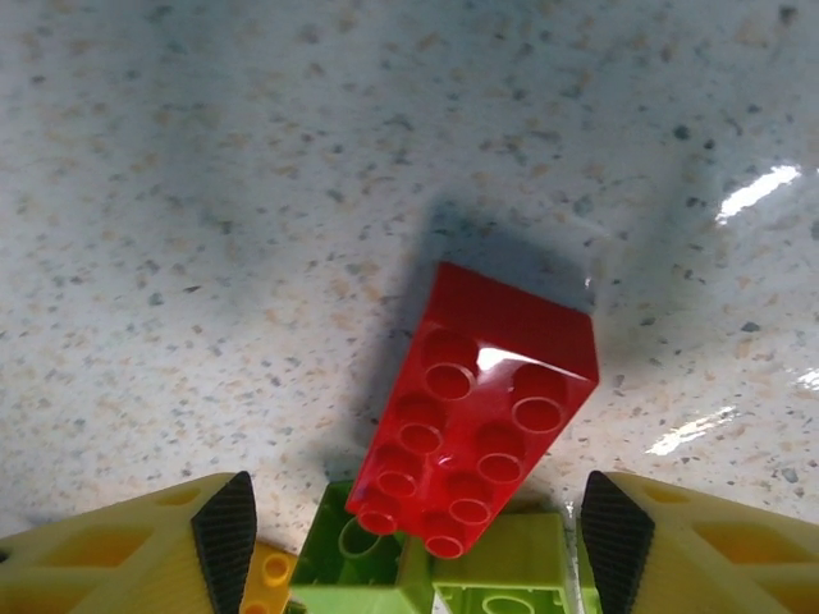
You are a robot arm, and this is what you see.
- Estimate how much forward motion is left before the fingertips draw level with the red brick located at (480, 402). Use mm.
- 5 mm in the pointing direction.
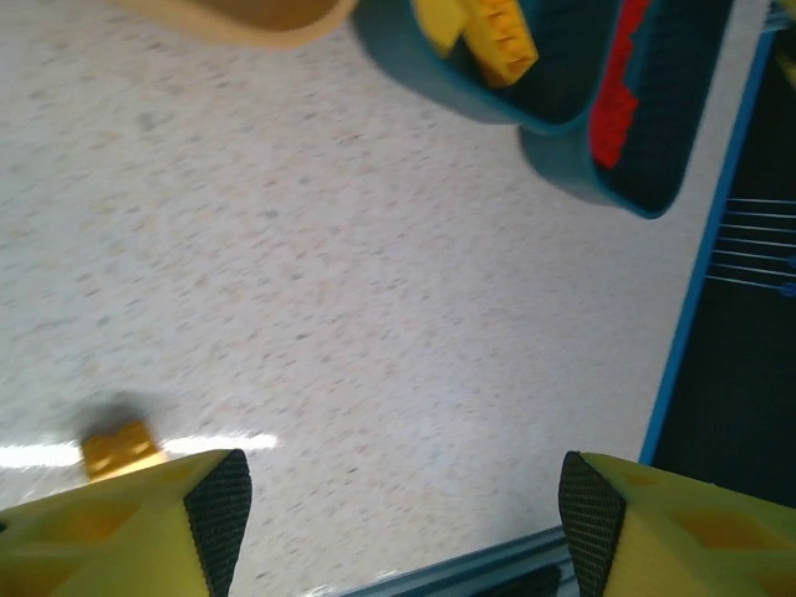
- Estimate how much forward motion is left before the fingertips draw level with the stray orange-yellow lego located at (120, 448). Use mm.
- 95 mm in the pointing direction.
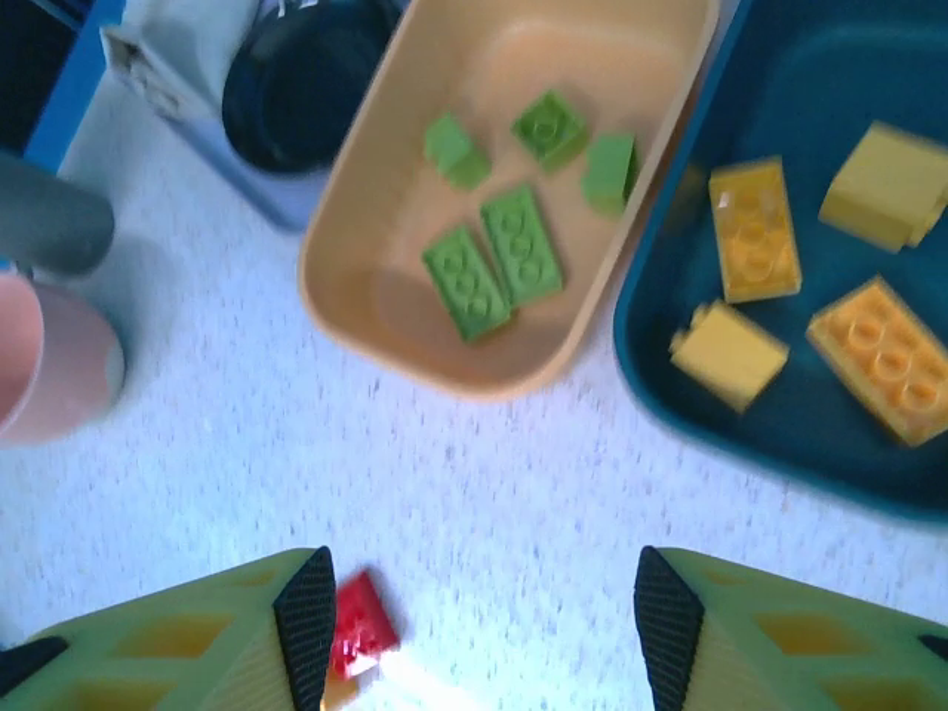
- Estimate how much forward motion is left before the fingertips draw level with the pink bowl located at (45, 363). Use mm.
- 251 mm in the pointing direction.
